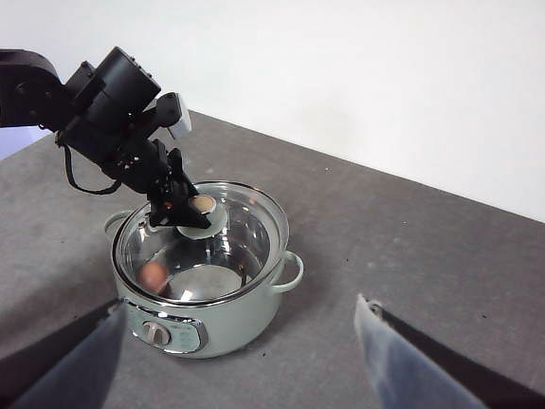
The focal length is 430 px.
- If only the knob can be moved, which way, left or right, should it go in the camera image to line up with the gripper?
= right
- If a hook dragged the knob horizontally until it reached the nearer side edge of the picture, would it move left or right?
= left
